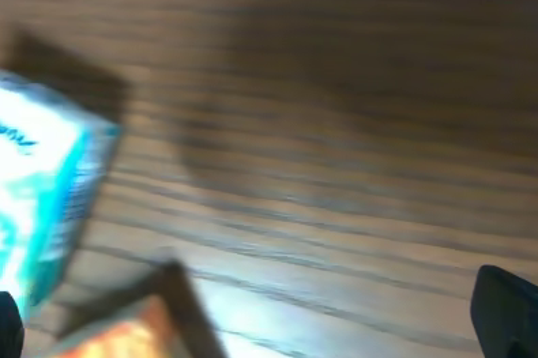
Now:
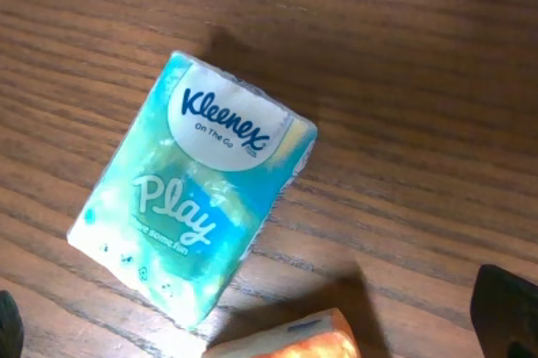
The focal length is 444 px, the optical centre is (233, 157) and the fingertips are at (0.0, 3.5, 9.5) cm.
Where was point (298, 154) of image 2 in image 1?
[77, 154]
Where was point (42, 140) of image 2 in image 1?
out of view
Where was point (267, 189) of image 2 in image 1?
[51, 192]
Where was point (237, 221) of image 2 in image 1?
[27, 225]
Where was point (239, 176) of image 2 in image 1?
[19, 182]
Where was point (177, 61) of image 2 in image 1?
out of view
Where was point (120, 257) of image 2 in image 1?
out of view
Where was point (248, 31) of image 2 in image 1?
[48, 32]
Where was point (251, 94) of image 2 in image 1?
[22, 101]
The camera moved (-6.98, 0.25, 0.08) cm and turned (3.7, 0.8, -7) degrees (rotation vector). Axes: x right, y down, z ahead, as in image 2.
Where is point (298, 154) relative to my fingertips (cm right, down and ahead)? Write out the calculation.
Match in image 1: (77, 154)
Lens distortion: small
With the camera's turn undone = (77, 154) rotated by (-3.7, -0.8, 7) degrees = (70, 163)
Shift in x = 70 - 298 = -228 px
Pixels from centre = 70 - 233 = -163 px
Depth = (focal length × move right - pixels from centre × move ahead) / shift = (444 × (-6.98) - (-163) × 0.08) / (-228) = (-3099.12 - (-13.04)) / (-228) = -3086.08 / (-228) = 13.5 cm
Right of the camera = (x - centre x) × depth / focal length = (298 - 233) × 13.5 / 444 = 2.0 cm
Down from the camera = (y - centre y) × depth / focal length = (154 - 157) × 13.5 / 444 = -0.1 cm
Offset = (right, down, depth) - fingertips = (2.0, -0.1, 13.5) - (0.0, 3.5, 9.5) = (2.0, -3.6, 4.0) cm
If I closed now, would that point be between the fingertips? no
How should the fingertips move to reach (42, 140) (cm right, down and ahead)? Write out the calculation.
Match in image 1: out of view, so can't triangulate
Depth by eye ≈ 17.6 cm
Right of the camera = (x - centre x) × depth / focal length = (42 - 233) × 17.6 / 444 = -7.6 cm
Down from the camera = (y - centre y) × depth / focal length = (140 - 157) × 17.6 / 444 = -0.7 cm
Offset = (right, down, depth) - fingertips = (-7.6, -0.7, 17.6) - (0.0, 3.5, 9.5) = (-7.6, -4.2, 8.1) cm
If I closed now, would that point be between the fingertips? no
